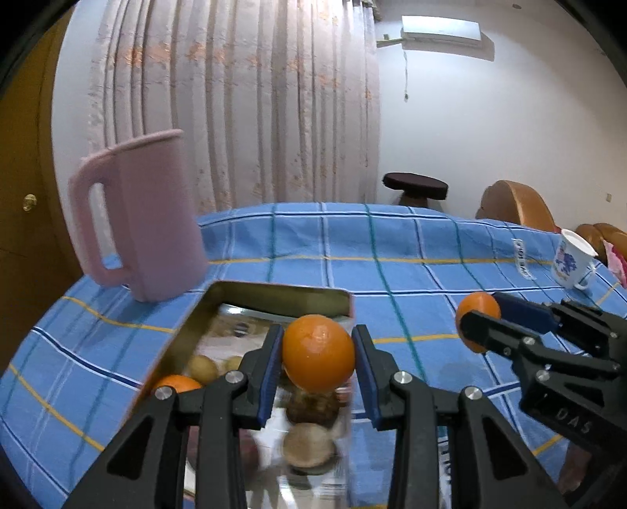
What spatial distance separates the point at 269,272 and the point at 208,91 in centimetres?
96.6

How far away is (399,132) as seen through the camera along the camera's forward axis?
2.149 meters

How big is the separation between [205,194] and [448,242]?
0.918 m

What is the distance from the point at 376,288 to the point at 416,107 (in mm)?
2559

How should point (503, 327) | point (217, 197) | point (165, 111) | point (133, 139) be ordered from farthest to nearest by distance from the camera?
point (217, 197) > point (165, 111) > point (133, 139) > point (503, 327)

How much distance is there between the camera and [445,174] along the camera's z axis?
2.169 meters

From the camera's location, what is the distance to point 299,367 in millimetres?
99

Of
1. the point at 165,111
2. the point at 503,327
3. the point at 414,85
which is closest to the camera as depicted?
the point at 503,327

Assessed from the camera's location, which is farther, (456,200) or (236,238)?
(456,200)

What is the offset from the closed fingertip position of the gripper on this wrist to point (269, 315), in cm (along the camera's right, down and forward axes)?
(-5.0, 1.4, 12.2)

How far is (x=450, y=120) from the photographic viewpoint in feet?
6.073

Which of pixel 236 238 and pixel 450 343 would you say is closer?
pixel 450 343

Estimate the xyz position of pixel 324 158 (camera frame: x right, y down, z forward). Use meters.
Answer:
(0.062, -0.809, 1.616)

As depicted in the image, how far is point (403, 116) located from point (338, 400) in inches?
106.32

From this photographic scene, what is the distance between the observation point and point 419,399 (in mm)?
64

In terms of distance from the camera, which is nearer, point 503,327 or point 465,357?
point 503,327

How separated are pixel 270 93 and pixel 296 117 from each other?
21.9 cm

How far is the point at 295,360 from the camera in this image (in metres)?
0.100

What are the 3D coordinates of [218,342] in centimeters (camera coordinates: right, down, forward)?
(-9.9, 7.4, 22.3)

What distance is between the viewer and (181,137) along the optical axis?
0.778 ft

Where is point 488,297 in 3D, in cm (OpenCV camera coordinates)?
(11.6, 1.9, 13.0)

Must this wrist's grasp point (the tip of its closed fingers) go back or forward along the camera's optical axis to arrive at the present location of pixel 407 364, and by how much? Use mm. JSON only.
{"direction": "forward", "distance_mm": 72}

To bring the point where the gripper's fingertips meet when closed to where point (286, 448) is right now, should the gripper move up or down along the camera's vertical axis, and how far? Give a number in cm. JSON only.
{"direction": "down", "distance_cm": 7.4}

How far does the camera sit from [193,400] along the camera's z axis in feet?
0.218

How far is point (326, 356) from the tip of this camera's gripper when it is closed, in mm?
32

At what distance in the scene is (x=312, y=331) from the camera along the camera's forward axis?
0.106m

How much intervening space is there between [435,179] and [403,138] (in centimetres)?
57.6
